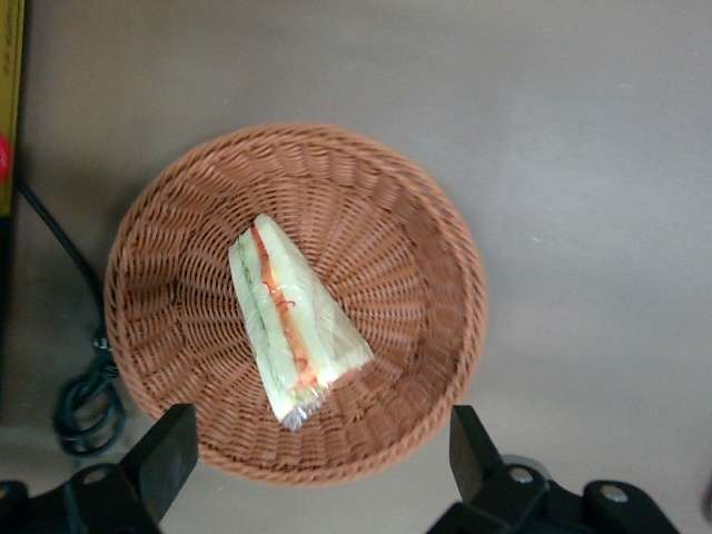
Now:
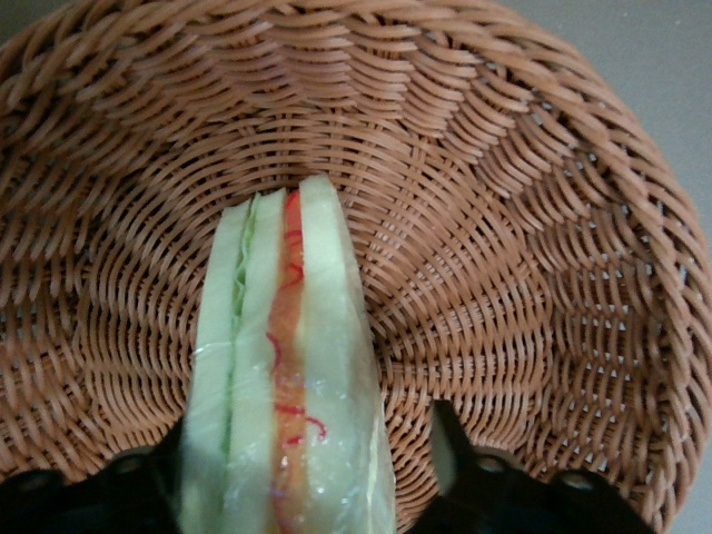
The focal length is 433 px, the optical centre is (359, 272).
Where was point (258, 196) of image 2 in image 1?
[240, 235]
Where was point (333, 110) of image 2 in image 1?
[256, 184]
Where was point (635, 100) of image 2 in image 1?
[391, 115]
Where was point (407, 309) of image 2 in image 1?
[330, 256]
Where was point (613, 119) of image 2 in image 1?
[356, 142]
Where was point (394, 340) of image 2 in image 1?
[332, 274]
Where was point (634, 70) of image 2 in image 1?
[382, 103]
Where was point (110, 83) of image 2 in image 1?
[163, 215]
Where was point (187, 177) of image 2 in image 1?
[208, 240]
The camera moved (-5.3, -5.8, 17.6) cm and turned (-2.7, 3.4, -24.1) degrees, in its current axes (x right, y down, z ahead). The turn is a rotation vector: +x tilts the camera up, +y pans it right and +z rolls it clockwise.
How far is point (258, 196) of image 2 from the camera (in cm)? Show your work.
In image 1: (240, 235)
Lens distortion: small
Without the rotation = (240, 235) rotated by (2.7, -3.4, 24.1) degrees = (242, 162)
Parallax in y = 162 − 196 = -34 px
Pixels from centre = 162 − 272 = -110 px
Depth = (focal length × move down − pixels from centre × move ahead) ÷ parallax = (433 × (-5.8) − (-110) × 17.6) ÷ (-34) = (-2511.4 − (-1936)) ÷ (-34) = -575.4 ÷ (-34) = 16.9 cm
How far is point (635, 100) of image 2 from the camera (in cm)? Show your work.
In image 1: (391, 115)
Lens distortion: small
Without the rotation = (391, 115) rotated by (2.7, -3.4, 24.1) degrees = (432, 115)
Parallax in x = 432 − 635 = -203 px
Pixels from centre = 432 − 359 = 73 px
Depth = (focal length × move right − pixels from centre × move ahead) ÷ parallax = (433 × (-5.3) − 73 × 17.6) ÷ (-203) = (-2294.9 − 1284.8) ÷ (-203) = -3579.7 ÷ (-203) = 17.6 cm
